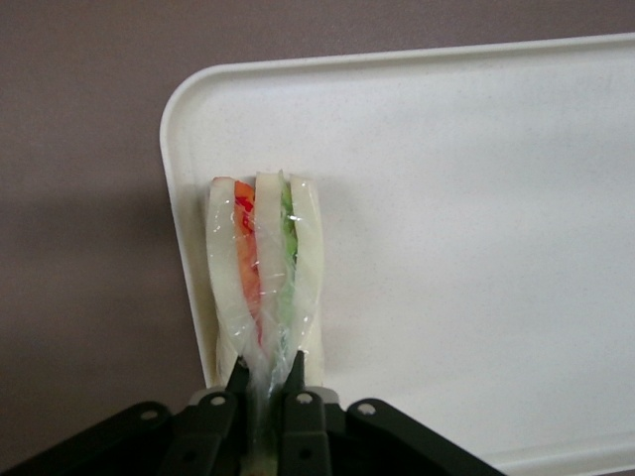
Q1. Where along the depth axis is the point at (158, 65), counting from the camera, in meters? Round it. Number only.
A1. 0.18

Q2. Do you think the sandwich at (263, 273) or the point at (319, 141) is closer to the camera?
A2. sandwich at (263, 273)

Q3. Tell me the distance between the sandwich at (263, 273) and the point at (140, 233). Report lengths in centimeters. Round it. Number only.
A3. 9

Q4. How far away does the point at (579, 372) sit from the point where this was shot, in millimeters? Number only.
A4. 247

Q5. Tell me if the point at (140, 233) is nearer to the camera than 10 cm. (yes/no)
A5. no

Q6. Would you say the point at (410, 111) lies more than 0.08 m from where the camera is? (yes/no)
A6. yes

